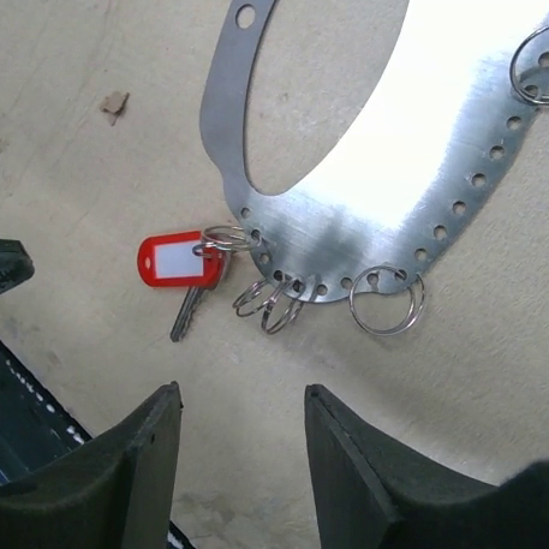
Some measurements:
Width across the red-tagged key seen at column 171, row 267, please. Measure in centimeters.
I'd say 2.2 cm.
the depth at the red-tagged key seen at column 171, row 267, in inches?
Maybe 8.7 in.
